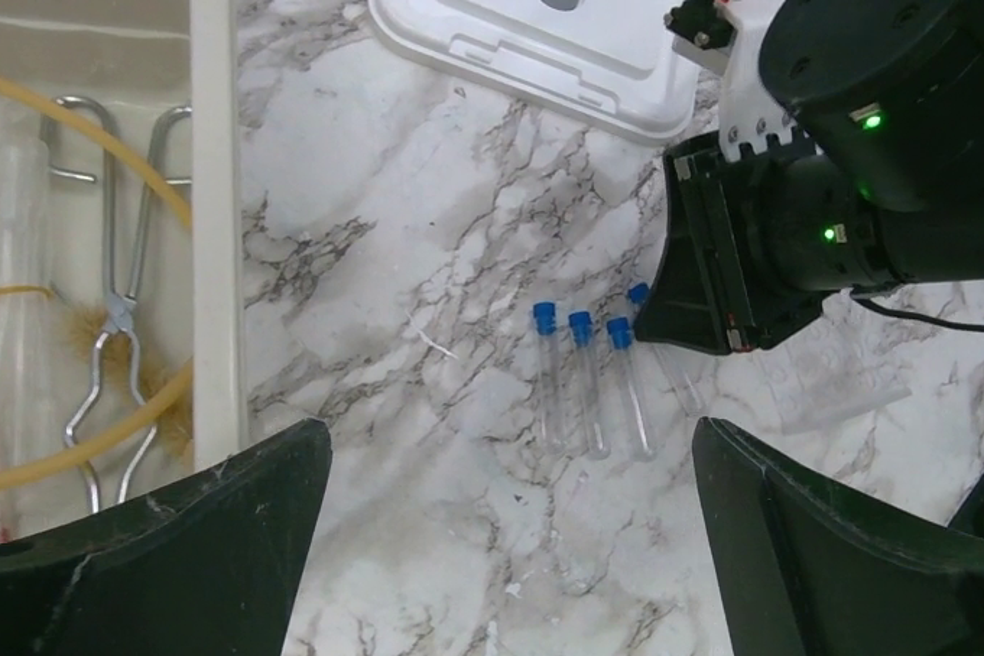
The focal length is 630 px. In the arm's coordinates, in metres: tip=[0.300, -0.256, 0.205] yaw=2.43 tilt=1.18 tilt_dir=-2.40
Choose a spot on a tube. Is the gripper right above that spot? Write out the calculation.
Tube: pixel (578, 321)
Where the gripper would land: (423, 492)
Error right in the picture: about 0.081 m
Error up in the picture: about 0.096 m
Picture right, in the arm's axes = (cos(yaw), sin(yaw)) = (cos(2.43), sin(2.43)) = (-0.757, 0.653)
Picture up, in the arm's axes = (-sin(yaw), cos(yaw)) = (-0.653, -0.757)
Move = error right * picture right + error up * picture up = 0.081 * (-0.757, 0.653) + 0.096 * (-0.653, -0.757) = (-0.124, -0.020) m
Goal = tip + move = (0.300, -0.256) + (-0.124, -0.020) = (0.176, -0.276) m
Length of the move = sqrt((-0.124)^2 + (-0.020)^2) = 0.126 m
Lined up (within 0.02 m)? 0.126 >= 0.02, so no
